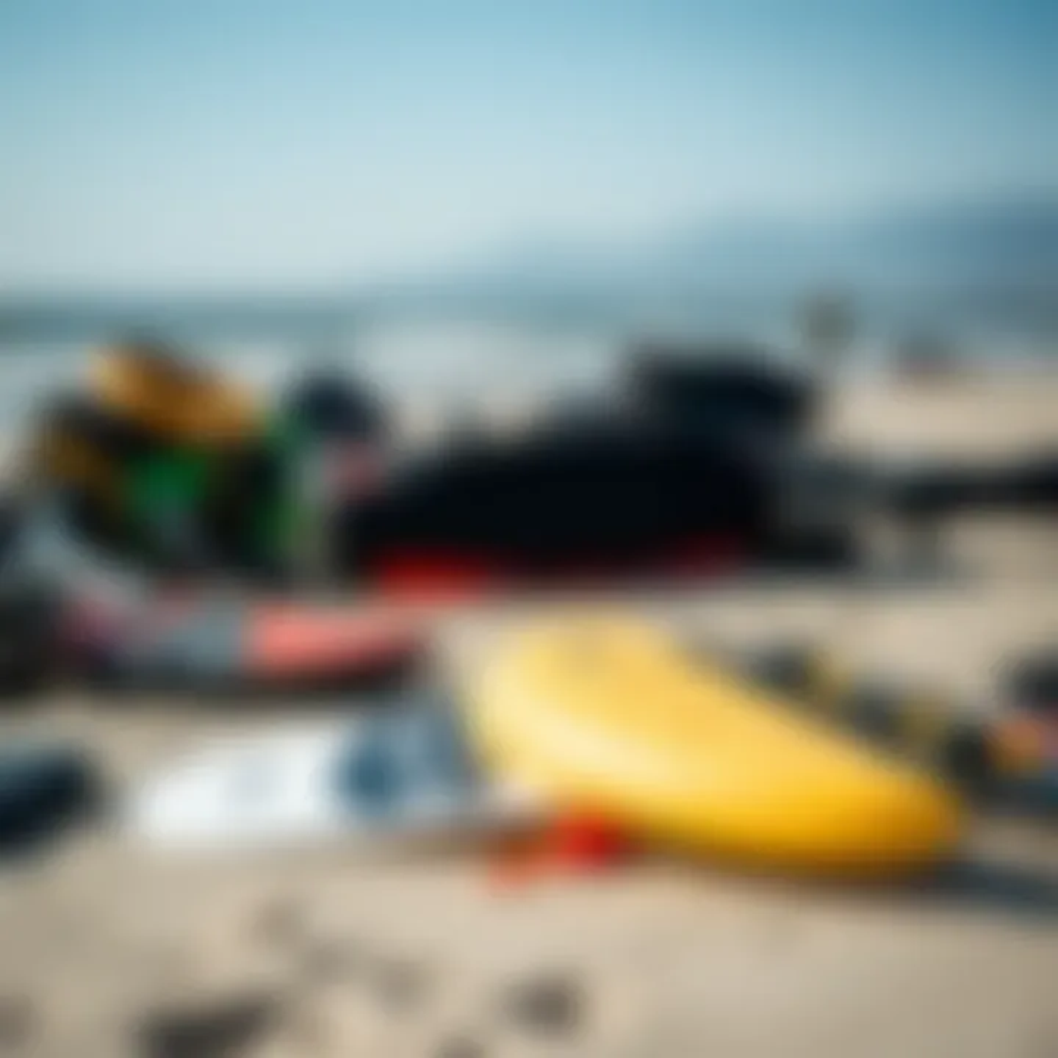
From the viewpoint of this photo, the yellow board near 698,754 is 366 centimeters away.
